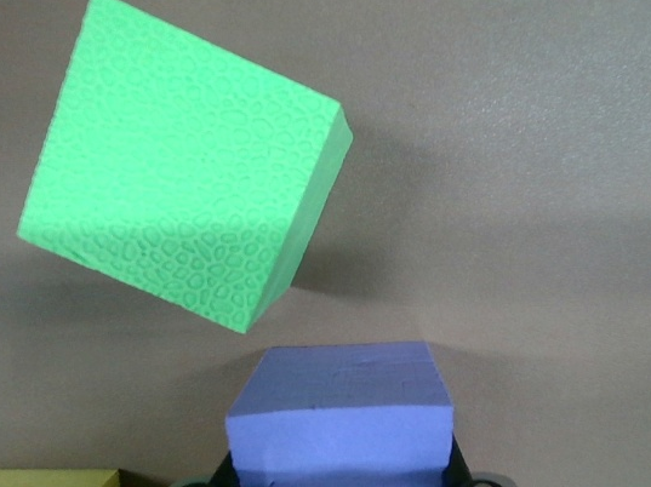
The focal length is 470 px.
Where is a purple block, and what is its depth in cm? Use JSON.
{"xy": [340, 430], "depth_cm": 12.3}
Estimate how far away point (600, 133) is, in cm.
16.6
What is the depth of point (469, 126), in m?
0.166
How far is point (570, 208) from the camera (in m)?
0.171
